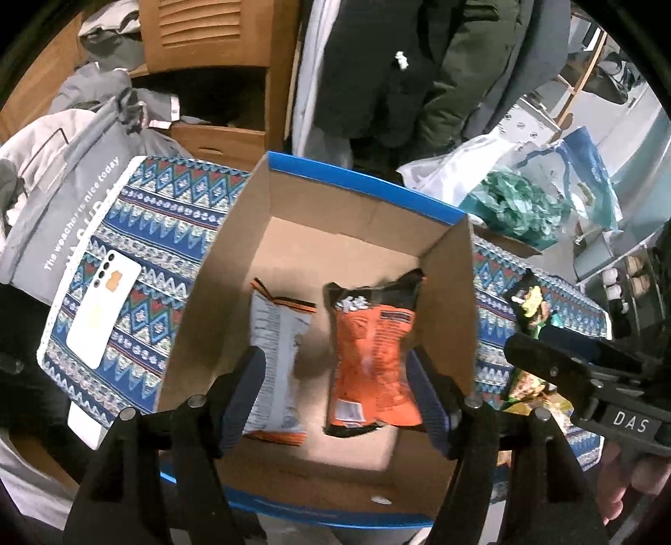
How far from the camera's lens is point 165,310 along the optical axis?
0.272 m

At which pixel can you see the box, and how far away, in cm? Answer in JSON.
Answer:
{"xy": [360, 197], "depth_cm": 26.7}

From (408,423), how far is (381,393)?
45 mm

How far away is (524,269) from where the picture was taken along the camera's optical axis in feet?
1.206

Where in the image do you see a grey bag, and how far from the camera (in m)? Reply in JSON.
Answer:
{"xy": [279, 360], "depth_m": 0.214}

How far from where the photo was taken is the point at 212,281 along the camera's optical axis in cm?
20.3

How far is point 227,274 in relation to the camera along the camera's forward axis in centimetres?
23.4

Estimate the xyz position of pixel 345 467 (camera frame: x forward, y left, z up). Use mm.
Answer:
(228, -13, -202)

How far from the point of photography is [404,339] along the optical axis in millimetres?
222

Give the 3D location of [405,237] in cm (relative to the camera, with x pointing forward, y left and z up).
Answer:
(31.2, -9.0, 5.7)

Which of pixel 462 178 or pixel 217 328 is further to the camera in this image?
pixel 462 178

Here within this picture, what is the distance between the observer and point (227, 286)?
0.241 metres

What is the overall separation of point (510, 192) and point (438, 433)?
50.5 cm

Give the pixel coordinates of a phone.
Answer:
(105, 310)

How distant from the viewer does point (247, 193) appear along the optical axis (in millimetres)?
225

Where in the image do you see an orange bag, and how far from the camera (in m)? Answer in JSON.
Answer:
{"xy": [371, 360], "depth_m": 0.205}

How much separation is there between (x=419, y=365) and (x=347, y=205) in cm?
22.5

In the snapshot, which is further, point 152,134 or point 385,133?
point 152,134

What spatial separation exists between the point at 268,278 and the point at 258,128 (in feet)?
1.972

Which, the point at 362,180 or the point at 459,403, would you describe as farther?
the point at 362,180

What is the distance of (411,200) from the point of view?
9.91 inches
